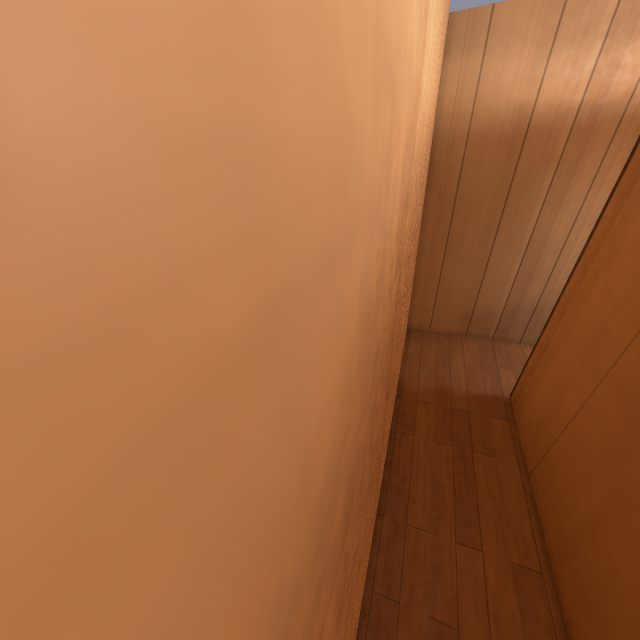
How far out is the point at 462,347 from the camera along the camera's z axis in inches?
106.14

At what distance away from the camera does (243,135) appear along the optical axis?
0.062 metres

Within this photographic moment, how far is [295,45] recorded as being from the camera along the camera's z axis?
78mm

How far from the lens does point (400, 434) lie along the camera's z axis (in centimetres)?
199.8

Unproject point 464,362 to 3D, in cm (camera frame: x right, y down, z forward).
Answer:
(135.4, 39.8, 253.0)

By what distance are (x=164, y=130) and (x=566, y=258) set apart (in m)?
2.924

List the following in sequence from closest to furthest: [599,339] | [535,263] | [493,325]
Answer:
[599,339]
[535,263]
[493,325]

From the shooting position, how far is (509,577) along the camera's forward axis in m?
1.341

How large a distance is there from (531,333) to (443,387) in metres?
1.093

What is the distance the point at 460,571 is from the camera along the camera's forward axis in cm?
137.2

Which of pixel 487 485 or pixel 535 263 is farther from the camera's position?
pixel 535 263

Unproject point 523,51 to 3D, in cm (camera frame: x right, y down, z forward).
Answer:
(122.6, -161.7, 162.7)

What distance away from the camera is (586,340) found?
134.4cm

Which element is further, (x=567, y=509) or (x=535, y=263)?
(x=535, y=263)

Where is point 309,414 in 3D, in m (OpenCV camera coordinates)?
(-0.005, 0.048, 0.137)

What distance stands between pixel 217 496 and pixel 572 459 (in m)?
1.884

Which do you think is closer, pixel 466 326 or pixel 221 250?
pixel 221 250

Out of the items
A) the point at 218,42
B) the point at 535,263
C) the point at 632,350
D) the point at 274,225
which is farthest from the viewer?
the point at 535,263

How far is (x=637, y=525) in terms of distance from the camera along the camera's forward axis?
934mm

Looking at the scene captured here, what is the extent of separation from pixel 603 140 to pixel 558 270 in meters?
0.897

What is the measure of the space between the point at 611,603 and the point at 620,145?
2.409 metres

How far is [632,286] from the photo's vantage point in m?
1.106

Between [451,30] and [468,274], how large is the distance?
5.517 ft
